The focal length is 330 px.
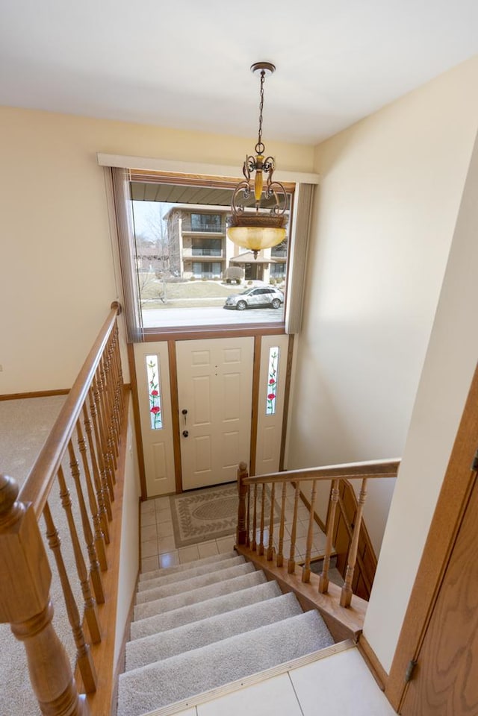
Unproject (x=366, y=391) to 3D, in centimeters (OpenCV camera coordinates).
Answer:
(112, 29, 286)

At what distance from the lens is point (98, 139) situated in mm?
2775

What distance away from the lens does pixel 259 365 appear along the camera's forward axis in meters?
3.99

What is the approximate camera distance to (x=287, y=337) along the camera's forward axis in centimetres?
400

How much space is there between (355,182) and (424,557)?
284cm

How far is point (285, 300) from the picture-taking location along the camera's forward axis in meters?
3.85

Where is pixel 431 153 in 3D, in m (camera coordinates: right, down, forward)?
(1.22, -1.31, 2.08)

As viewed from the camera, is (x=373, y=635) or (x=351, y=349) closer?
(x=373, y=635)

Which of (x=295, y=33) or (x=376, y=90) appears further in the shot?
(x=376, y=90)

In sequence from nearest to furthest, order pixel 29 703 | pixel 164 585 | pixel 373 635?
1. pixel 29 703
2. pixel 373 635
3. pixel 164 585

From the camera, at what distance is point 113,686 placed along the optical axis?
117 cm

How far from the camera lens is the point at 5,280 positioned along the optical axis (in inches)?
112

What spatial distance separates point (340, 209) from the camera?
304 cm

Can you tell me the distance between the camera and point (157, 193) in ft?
10.5

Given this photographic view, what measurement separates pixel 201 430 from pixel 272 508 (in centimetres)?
203

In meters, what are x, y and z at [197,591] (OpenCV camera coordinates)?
(-0.27, 1.55, 2.17)

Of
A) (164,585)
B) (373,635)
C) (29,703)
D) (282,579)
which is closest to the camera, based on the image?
(29,703)

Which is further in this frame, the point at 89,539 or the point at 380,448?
the point at 380,448

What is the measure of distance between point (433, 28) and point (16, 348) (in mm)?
3661

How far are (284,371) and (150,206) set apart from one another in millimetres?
2381

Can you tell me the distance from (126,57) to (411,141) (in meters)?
1.86

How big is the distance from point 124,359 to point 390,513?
2.92 metres

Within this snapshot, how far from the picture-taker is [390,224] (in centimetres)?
246
